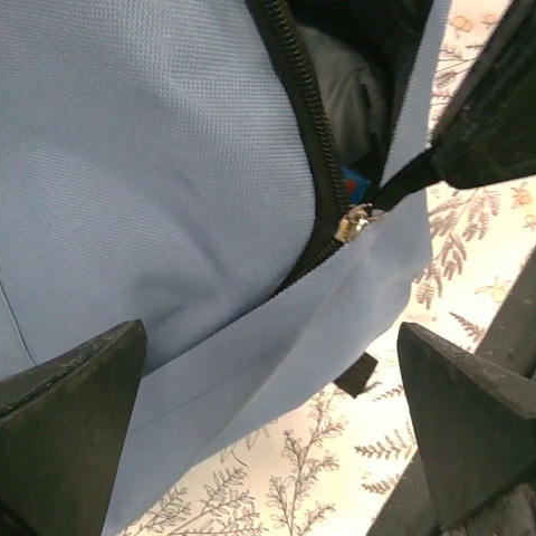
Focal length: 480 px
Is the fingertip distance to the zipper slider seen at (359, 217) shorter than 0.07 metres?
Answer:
yes
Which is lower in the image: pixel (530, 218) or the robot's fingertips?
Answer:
the robot's fingertips
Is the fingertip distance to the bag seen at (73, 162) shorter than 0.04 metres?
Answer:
no
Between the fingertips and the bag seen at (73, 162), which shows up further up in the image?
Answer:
the bag seen at (73, 162)
